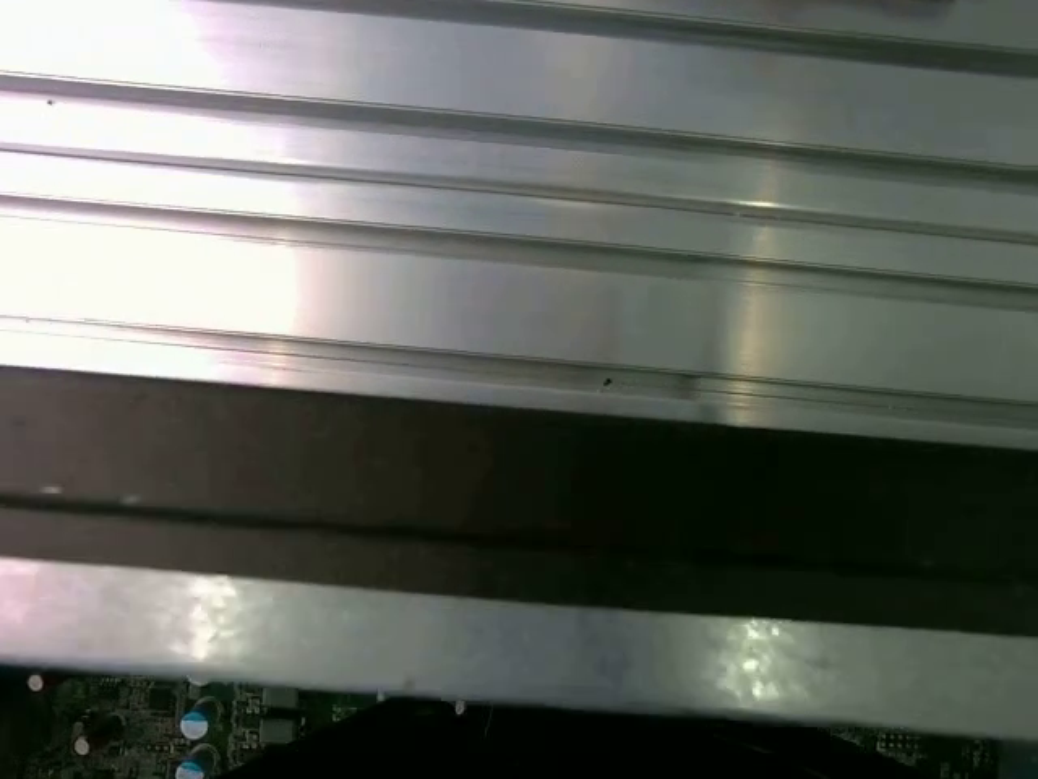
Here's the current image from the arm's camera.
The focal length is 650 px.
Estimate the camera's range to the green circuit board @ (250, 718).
0.188 m or so.
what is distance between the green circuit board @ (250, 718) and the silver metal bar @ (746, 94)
0.249 m
